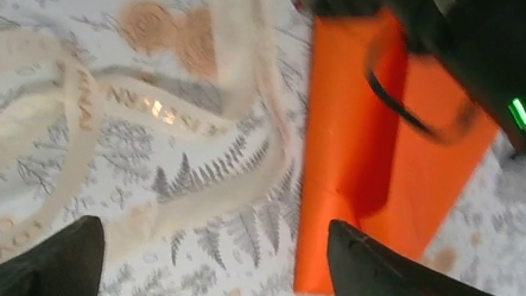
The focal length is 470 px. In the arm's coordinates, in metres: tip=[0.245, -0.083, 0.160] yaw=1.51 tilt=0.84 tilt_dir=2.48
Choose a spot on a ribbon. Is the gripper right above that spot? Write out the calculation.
Ribbon: pixel (74, 109)
Spot straight below the gripper: (83, 157)
Error right in the image ≈ -0.005 m
Error up in the image ≈ 0.028 m
Image right, in the arm's axes = (cos(yaw), sin(yaw)) = (cos(1.51), sin(1.51)) = (0.061, 0.998)
Image up, in the arm's axes = (-sin(yaw), cos(yaw)) = (-0.998, 0.061)
Move = error right · image right + error up · image up = -0.005 · (0.061, 0.998) + 0.028 · (-0.998, 0.061) = (-0.028, -0.003) m
Target = tip + move = (0.245, -0.083) + (-0.028, -0.003) = (0.217, -0.086) m
Length of the move = √((-0.028)² + (-0.003)²) = 0.028 m
Lined up (within 0.02 m)? 0.028 ≥ 0.02, so no
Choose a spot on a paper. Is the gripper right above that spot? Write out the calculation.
Paper: pixel (357, 145)
Spot straight below the gripper: (83, 157)
Error right in the image ≈ 0.191 m
Error up in the image ≈ -0.005 m (as if seen from straight overhead; perspective puts the point's pixel above the landing spot)
Image right, in the arm's axes = (cos(yaw), sin(yaw)) = (cos(1.51), sin(1.51)) = (0.061, 0.998)
Image up, in the arm's axes = (-sin(yaw), cos(yaw)) = (-0.998, 0.061)
Move = error right · image right + error up · image up = 0.191 · (0.061, 0.998) + (-0.005) · (-0.998, 0.061) = (0.017, 0.190) m
Target = tip + move = (0.245, -0.083) + (0.017, 0.190) = (0.262, 0.107) m
Length of the move = √(0.017² + 0.190²) = 0.191 m
Lined up (within 0.02 m)? 0.191 ≥ 0.02, so no
